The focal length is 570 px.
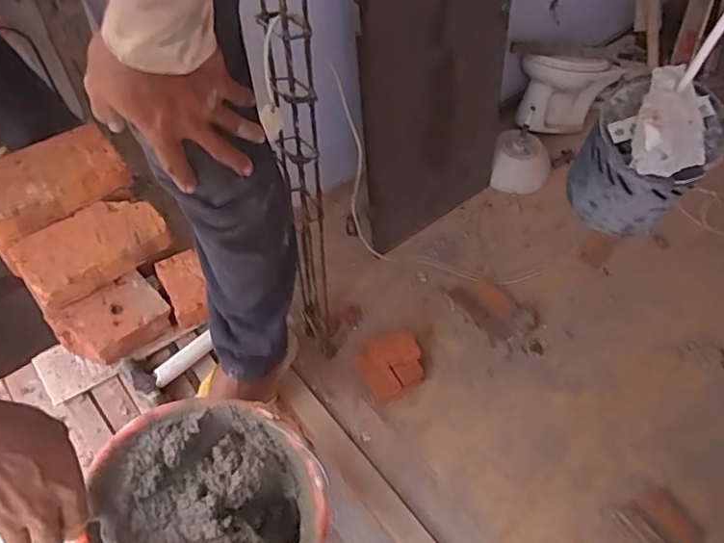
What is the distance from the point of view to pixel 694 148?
23.39 inches

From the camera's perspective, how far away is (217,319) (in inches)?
29.90

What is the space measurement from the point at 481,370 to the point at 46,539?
94.10 inches

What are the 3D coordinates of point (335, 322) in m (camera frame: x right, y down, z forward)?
(-0.133, 0.260, 2.953)

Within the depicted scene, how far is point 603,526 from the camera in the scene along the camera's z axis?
7.716 feet

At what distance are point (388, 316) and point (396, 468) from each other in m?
2.14

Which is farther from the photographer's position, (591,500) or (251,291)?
(591,500)

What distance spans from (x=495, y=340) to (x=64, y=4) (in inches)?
88.53

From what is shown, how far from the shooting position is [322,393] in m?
0.87

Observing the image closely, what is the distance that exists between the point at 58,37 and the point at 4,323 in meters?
1.14

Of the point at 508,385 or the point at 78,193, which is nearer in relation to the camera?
the point at 78,193

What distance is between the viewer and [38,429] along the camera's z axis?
45.7cm

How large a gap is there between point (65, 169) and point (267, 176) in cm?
45.1

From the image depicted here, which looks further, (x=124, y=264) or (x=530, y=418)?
(x=530, y=418)

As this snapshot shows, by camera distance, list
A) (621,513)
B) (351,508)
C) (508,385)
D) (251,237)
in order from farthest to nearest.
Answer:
(508,385), (621,513), (351,508), (251,237)

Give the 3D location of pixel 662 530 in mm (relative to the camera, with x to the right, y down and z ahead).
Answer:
(1265, 1091, 2345)

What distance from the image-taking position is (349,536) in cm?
74.4

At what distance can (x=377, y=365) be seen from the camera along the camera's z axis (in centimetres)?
264.9

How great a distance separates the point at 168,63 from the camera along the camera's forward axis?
44.6 cm

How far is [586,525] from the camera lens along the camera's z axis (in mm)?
2347

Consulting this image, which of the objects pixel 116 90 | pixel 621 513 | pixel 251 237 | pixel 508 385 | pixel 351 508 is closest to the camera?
pixel 116 90

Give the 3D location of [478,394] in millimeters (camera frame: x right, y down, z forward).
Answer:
(536, 566, 2615)

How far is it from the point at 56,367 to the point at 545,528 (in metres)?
2.07
